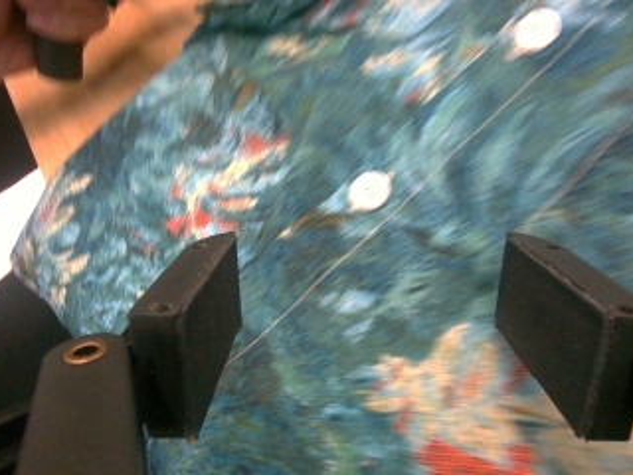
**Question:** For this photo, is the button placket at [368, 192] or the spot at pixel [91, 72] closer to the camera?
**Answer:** The nearer one is the button placket at [368, 192].

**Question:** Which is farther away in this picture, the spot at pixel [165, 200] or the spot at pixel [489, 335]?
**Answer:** the spot at pixel [165, 200]

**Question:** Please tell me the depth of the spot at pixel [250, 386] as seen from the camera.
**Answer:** Maybe 12.4 cm.

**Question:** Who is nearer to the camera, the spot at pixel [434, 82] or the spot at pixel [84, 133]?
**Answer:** The spot at pixel [434, 82] is closer to the camera.

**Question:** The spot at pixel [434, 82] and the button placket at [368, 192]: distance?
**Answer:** Best guess: 5.0 cm.

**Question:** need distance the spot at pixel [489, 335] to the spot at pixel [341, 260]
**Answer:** The distance is about 5.2 cm.

